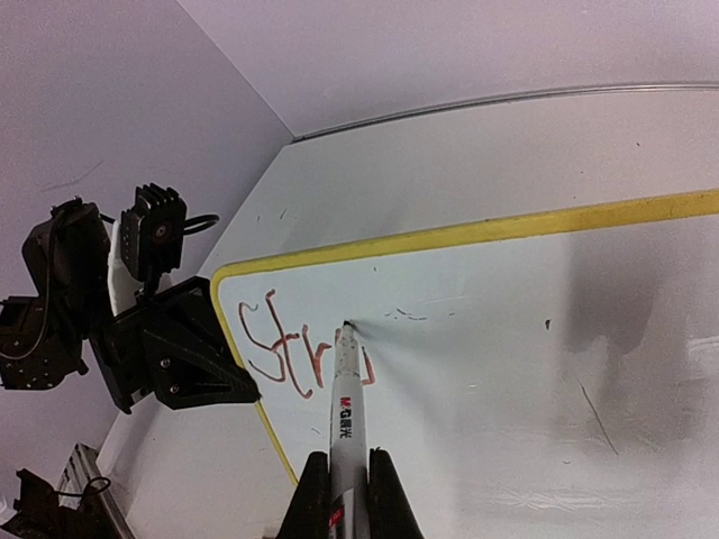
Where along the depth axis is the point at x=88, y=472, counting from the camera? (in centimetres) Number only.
47

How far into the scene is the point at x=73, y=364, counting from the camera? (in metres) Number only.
0.25

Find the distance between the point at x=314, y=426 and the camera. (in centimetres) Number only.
19

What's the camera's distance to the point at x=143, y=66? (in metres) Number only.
0.55

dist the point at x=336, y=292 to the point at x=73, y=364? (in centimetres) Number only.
25

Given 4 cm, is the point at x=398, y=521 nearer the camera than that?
No

